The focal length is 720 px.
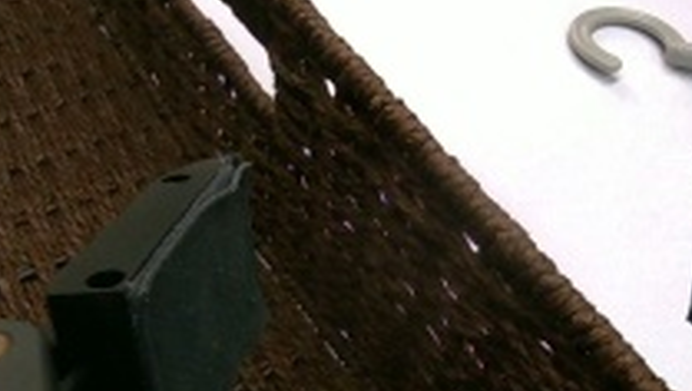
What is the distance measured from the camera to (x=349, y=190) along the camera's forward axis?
197mm

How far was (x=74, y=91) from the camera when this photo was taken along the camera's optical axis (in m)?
0.33

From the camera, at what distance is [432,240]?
0.550 ft

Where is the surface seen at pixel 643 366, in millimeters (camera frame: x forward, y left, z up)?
(124, -55, -31)

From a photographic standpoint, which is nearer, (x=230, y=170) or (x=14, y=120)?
(x=230, y=170)

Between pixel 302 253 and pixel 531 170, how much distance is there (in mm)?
127

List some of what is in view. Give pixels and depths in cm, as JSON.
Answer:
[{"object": "basket", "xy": [531, 309], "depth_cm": 14.3}]

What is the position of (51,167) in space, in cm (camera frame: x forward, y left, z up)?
(30.3, 11.5, 1.0)

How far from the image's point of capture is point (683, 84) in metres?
0.37

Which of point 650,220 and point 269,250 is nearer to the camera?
point 269,250

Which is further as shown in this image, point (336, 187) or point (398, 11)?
point (398, 11)

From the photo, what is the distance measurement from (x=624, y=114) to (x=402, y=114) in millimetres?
228

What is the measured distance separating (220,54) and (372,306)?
10.3cm

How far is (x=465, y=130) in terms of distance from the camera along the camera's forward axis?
33.5 cm

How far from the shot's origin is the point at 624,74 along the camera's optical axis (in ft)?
1.23

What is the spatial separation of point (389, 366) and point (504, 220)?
3.50 inches

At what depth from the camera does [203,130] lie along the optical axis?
0.957ft

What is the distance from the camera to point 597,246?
0.29 metres
